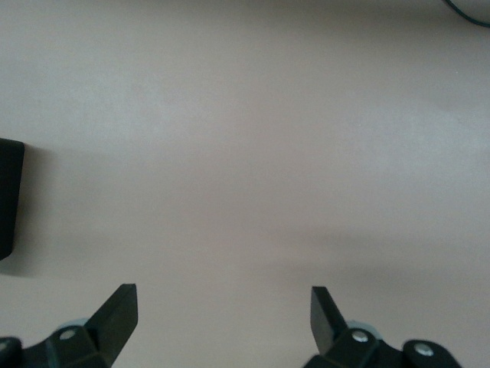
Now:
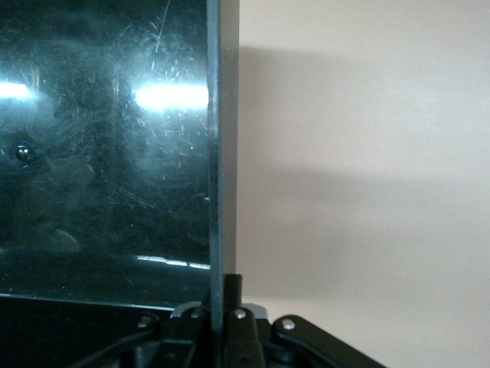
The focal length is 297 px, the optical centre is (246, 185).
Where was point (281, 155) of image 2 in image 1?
[204, 138]
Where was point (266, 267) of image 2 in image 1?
[197, 205]
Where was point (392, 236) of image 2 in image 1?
[272, 187]
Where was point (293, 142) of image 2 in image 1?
[211, 131]
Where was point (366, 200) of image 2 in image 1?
[255, 164]
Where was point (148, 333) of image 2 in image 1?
on the gripper
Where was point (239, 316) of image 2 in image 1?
on the gripper
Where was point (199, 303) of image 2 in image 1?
on the gripper
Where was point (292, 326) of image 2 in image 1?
on the gripper
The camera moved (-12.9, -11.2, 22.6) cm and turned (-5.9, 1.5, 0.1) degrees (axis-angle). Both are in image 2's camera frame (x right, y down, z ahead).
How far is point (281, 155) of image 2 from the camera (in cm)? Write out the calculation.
Match in image 1: (204, 138)
Lens distortion: small
Without the rotation = (204, 138) rotated by (5.9, -1.5, -0.1) degrees = (195, 106)
Parallax in x = 195 − 281 = -86 px
Pixels from centre = 195 − 246 = -51 px
Depth = (focal length × move right − pixels from centre × move ahead) / parallax = (297 × (-12.9) − (-51) × 22.6) / (-86) = (-3831.3 − (-1152.6)) / (-86) = -2678.7 / (-86) = 31.1 cm
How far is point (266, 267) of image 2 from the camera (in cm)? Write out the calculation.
Match in image 1: (197, 205)
Lens distortion: small
Without the rotation = (197, 205) rotated by (5.9, -1.5, -0.1) degrees = (189, 174)
Parallax in y = 174 − 267 = -93 px
Pixels from centre = 174 − 185 = -11 px
Depth = (focal length × move down − pixels from centre × move ahead) / parallax = (297 × (-11.2) − (-11) × 22.6) / (-93) = (-3326.4 − (-248.6)) / (-93) = -3077.8 / (-93) = 33.1 cm
